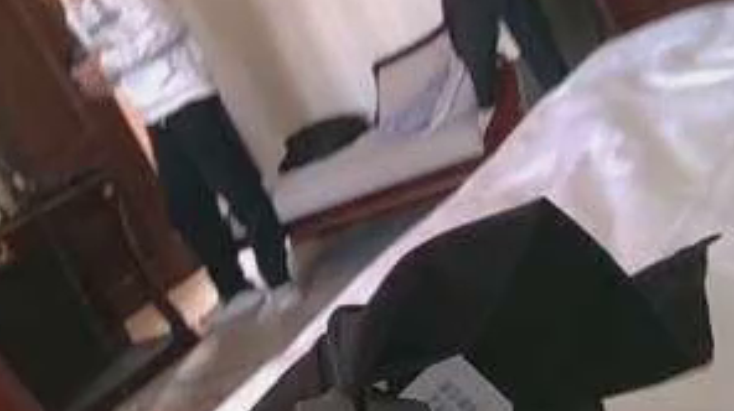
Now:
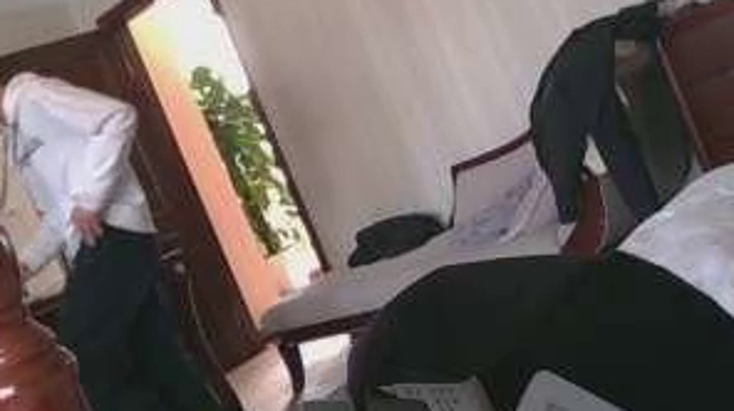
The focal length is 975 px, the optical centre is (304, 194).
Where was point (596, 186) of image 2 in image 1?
[511, 71]
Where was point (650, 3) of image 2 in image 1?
out of view
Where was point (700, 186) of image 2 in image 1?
[598, 59]
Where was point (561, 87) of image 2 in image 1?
out of view
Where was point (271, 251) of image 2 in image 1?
hidden
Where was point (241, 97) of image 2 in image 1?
hidden
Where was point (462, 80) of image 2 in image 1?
out of view
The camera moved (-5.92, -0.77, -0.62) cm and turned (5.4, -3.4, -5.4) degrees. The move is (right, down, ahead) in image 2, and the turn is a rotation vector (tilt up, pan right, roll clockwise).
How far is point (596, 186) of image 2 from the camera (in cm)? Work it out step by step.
Same point in image 1: (511, 71)
Lens distortion: small
Corrected for the turn = (511, 71) rotated by (-5.4, 3.4, 5.4) degrees = (577, 185)
Shift in x = 577 - 596 = -19 px
Pixels from centre = 577 - 304 = 273 px
Depth = (focal length · move right - pixels from centre · move ahead) / shift = (975 · (-5.92) - 273 · (-0.62)) / (-19) = (-5772 - (-169.26)) / (-19) = -5602.74 / (-19) = 294.9 cm
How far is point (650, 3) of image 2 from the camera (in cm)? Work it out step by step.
Same point in image 1: out of view, so can't triangulate
Depth ≈ 302.4 cm
